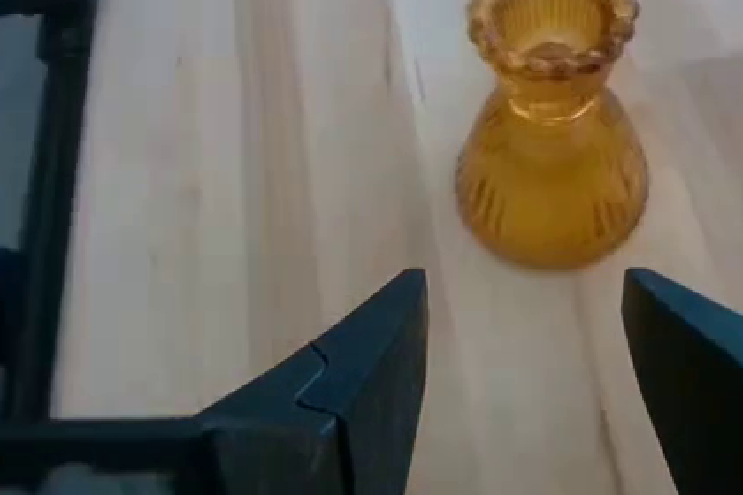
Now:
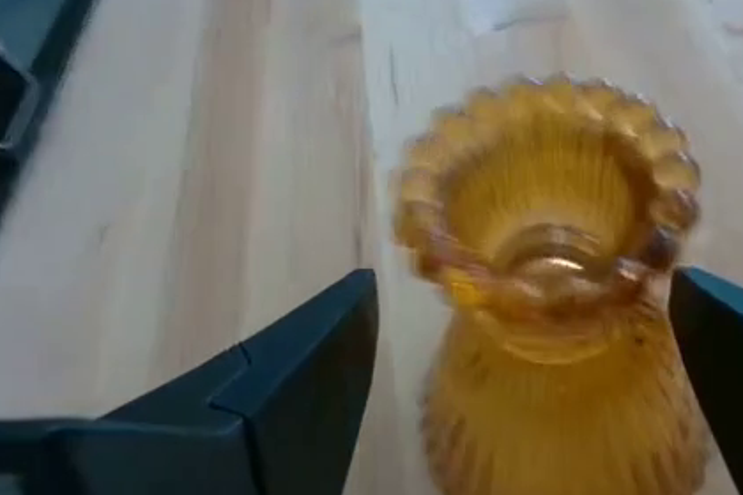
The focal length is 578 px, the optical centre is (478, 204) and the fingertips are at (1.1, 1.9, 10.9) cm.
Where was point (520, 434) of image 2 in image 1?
[524, 180]
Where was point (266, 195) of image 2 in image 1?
[309, 31]
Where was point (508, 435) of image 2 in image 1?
[516, 182]
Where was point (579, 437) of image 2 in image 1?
[561, 181]
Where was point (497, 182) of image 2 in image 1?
[524, 9]
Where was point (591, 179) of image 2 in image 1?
[578, 10]
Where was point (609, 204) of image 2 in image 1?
[587, 24]
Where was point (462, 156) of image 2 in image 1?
out of view
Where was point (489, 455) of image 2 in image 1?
[502, 199]
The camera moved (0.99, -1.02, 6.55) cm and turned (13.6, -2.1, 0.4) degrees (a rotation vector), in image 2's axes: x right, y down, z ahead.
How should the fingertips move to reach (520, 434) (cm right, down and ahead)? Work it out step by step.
In image 1: (524, 180)
Lens distortion: small
With the camera's turn undone = (524, 180) rotated by (-13.6, 2.1, -0.4) degrees = (547, 318)
Parallax in y = 318 - 434 = -116 px
Pixels from centre = 318 - 204 = 114 px
Depth = (focal length * move down - pixels from centre * move ahead) / parallax = (578 * (-1.02) - 114 * 6.55) / (-116) = (-589.56 - 746.7) / (-116) = -1336.26 / (-116) = 11.5 cm
Right of the camera = (x - centre x) * depth / focal length = (520 - 478) * 11.5 / 578 = 0.8 cm
Down from the camera = (y - centre y) * depth / focal length = (434 - 204) * 11.5 / 578 = 4.6 cm
Offset = (right, down, depth) - fingertips = (0.8, 4.6, 11.5) - (1.1, 1.9, 10.9) = (-0.3, 2.7, 0.6) cm
Between the fingers? no
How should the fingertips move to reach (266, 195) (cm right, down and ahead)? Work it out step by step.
In image 1: (309, 31)
Lens distortion: small
With the camera's turn undone = (309, 31) rotated by (-13.6, 2.1, -0.4) degrees = (337, 175)
Parallax in x = 337 - 266 = 71 px
Pixels from centre = 337 - 478 = -141 px
Depth = (focal length * move right - pixels from centre * move ahead) / parallax = (578 * 0.99 - (-141) * 6.55) / 71 = (572.22 - (-923.55)) / 71 = 1495.77 / 71 = 21.1 cm
Right of the camera = (x - centre x) * depth / focal length = (266 - 478) * 21.1 / 578 = -7.7 cm
Down from the camera = (y - centre y) * depth / focal length = (195 - 204) * 21.1 / 578 = -0.3 cm
Offset = (right, down, depth) - fingertips = (-7.7, -0.3, 21.1) - (1.1, 1.9, 10.9) = (-8.8, -2.2, 10.2) cm
Between the fingers? no
